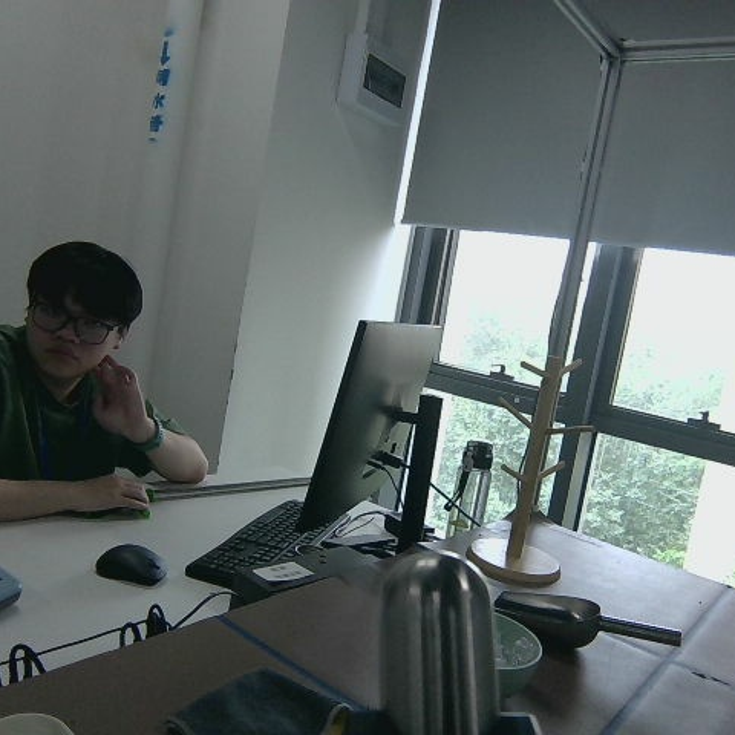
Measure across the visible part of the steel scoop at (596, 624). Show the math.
Real size ≈ 20.5 cm
Endpoints: (506, 614), (681, 635)
Size in the image = √((681 - 506)² + (635 - 614)²) = 176 px
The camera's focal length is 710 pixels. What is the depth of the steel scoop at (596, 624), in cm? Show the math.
Depth = focal length × real size / size in the image = 710 × 20.5 / 176 = 82.7 cm
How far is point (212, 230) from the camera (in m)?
2.381
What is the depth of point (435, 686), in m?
0.132
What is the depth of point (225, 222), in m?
2.354
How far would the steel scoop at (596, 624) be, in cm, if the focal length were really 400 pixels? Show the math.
Depth = focal length × real size / size in the image = 400 × 20.5 / 176 = 46.6 cm
